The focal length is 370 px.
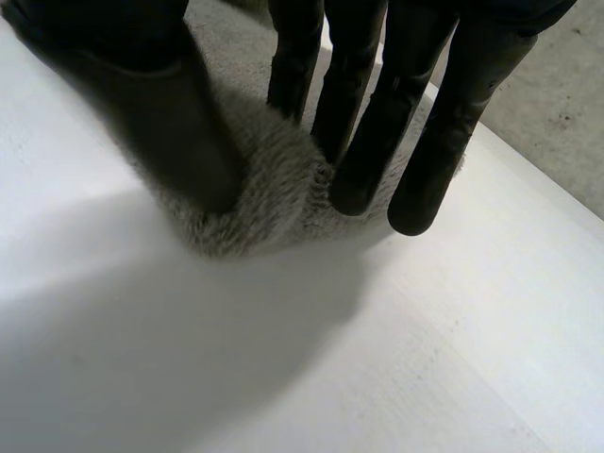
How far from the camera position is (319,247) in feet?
0.942

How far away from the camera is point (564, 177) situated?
0.567 metres

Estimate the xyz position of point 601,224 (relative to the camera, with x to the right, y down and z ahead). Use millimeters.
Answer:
(435, 1, 529)

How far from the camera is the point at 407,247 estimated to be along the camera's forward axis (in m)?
0.322

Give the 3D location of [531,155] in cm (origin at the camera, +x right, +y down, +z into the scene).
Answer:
(37.1, -10.9, 58.7)

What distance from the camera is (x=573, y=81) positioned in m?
0.535

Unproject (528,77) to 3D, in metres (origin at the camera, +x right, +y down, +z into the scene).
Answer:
(0.354, -0.224, 0.566)

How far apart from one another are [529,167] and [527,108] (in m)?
0.099

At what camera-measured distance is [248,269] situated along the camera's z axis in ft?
0.829

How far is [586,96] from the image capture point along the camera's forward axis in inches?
20.86

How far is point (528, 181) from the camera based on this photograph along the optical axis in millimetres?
516

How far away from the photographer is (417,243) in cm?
33.2

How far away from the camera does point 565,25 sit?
1.725ft

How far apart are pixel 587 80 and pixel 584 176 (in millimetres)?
138

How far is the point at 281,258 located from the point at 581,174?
20.93 inches
